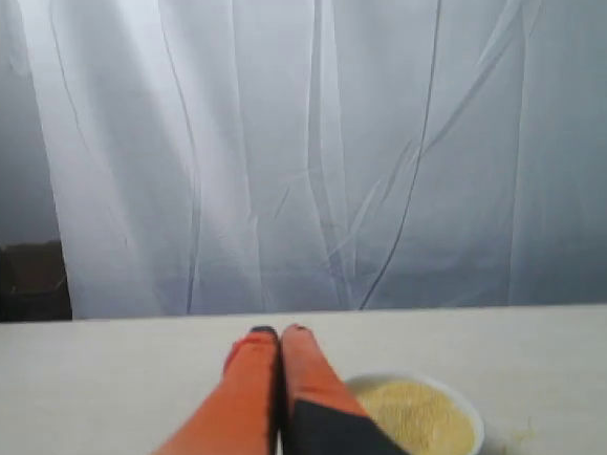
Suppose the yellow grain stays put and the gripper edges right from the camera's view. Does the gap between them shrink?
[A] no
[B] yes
B

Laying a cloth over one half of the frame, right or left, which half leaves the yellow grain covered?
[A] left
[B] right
B

